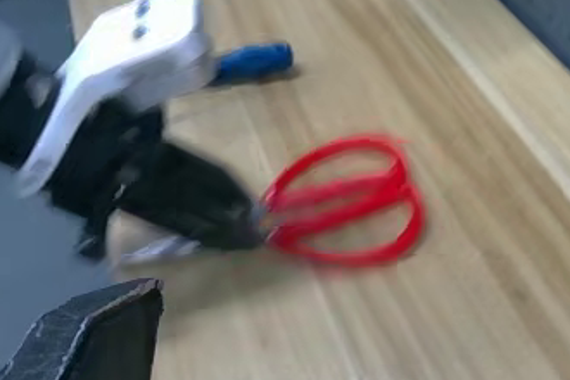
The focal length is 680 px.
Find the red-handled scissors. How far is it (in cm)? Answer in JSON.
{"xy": [344, 201], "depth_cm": 35.0}
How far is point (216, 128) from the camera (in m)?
0.398
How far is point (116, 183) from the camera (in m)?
0.293
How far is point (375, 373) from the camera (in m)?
0.286
